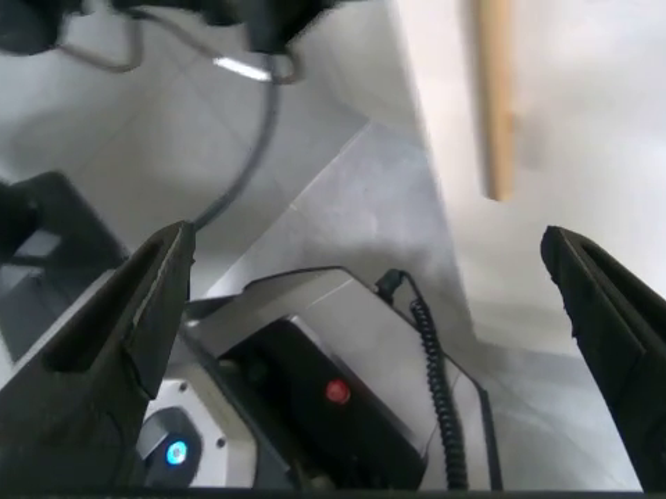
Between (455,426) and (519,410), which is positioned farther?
(519,410)

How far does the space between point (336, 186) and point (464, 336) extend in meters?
0.420

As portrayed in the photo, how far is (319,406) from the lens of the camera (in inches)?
22.32

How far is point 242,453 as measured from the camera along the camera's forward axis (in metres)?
0.398

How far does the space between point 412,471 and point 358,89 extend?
2.209ft

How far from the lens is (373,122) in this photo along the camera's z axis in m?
0.980

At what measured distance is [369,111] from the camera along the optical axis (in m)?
0.947

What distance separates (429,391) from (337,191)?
21.92 inches

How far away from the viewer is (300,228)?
100.4 centimetres

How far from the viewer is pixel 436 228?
86.4 centimetres

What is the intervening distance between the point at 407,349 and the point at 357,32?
510 millimetres

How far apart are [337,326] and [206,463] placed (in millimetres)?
247

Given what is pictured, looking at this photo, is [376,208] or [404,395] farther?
[376,208]

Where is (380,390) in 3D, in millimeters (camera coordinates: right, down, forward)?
(58, 169, 546)

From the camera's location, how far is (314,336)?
0.602m

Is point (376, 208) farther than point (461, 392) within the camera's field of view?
Yes

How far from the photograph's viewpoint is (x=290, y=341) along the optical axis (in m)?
0.611

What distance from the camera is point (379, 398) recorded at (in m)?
0.543

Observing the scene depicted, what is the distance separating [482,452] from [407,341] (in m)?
0.146

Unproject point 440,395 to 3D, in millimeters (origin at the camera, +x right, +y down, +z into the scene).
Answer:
(122, 165, 510)

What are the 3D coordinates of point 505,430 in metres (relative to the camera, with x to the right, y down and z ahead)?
(0.270, 0.283, 0.703)
